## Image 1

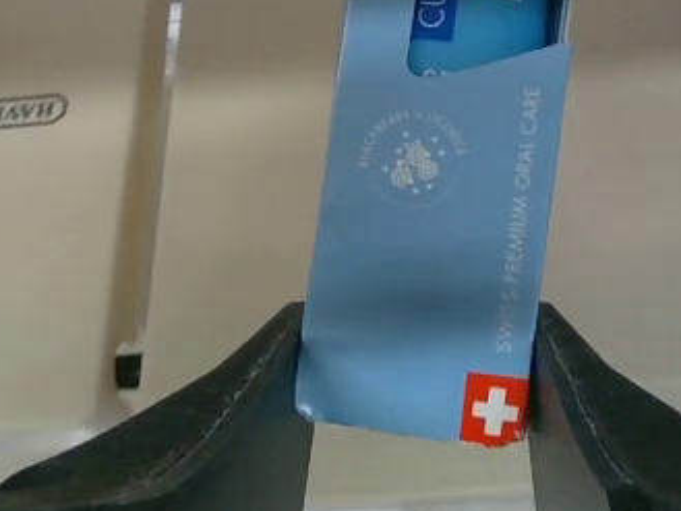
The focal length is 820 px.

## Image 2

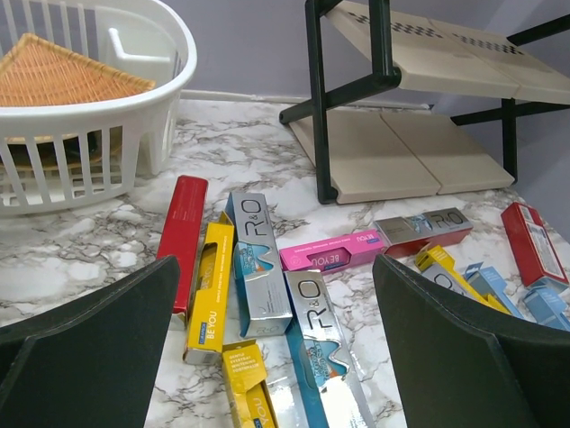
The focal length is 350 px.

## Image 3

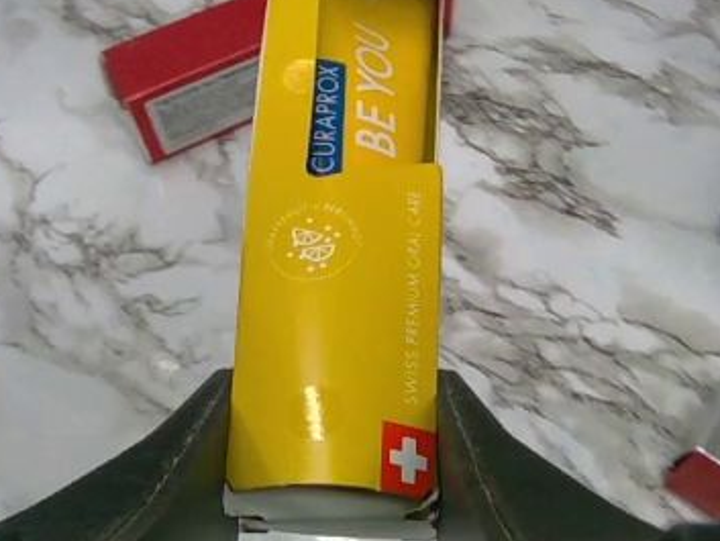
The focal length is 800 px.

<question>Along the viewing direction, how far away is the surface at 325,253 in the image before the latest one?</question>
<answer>The surface at 325,253 in the image before the latest one sits about 46 cm away.</answer>
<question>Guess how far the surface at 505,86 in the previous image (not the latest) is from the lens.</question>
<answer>Looks like 51 cm.</answer>
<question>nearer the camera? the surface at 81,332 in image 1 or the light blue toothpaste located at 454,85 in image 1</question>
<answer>The nearer one is the light blue toothpaste located at 454,85 in image 1.</answer>
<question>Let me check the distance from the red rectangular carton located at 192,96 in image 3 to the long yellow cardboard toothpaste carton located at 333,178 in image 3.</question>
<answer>28 cm</answer>
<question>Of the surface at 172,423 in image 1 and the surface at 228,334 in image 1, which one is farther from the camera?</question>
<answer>The surface at 228,334 in image 1 lies farther out.</answer>
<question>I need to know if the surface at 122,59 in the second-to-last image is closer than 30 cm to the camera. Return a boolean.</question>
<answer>false</answer>
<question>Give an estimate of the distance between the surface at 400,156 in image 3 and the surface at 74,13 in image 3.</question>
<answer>40 cm</answer>
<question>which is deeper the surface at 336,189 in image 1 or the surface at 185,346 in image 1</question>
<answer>The surface at 185,346 in image 1, by depth.</answer>
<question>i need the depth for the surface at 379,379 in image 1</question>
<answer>Depth: 13 cm.</answer>
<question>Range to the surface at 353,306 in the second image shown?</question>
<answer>Around 46 cm.</answer>
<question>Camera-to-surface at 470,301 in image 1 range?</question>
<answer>Close to 12 cm.</answer>
